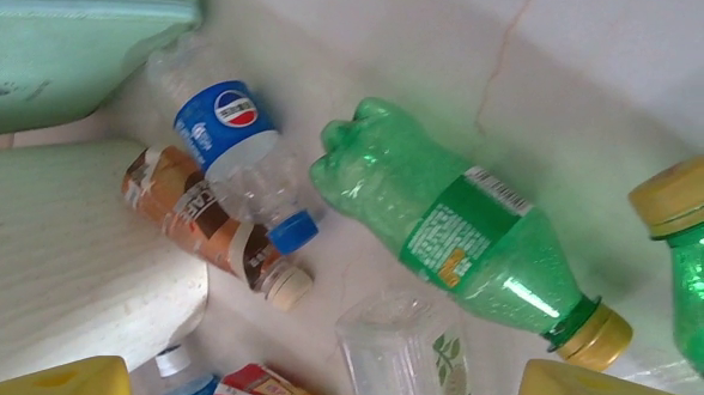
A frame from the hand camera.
### If the camera photo were rotated 360 degrees, which side of the ridged yellow cap at pixel x=668, y=200 would the green soda bottle at pixel x=453, y=223 appear on: left or right?
left

### Coming at the ridged yellow cap at pixel x=668, y=200 from the side opposite the green soda bottle at pixel x=453, y=223: is that the right or left in the camera image?
right

